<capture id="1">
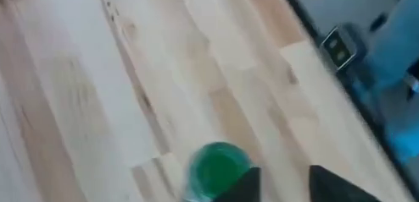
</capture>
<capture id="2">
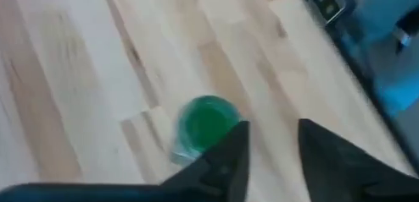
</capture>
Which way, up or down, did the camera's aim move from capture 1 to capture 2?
down

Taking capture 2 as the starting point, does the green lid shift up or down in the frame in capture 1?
down

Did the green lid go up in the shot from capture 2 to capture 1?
no

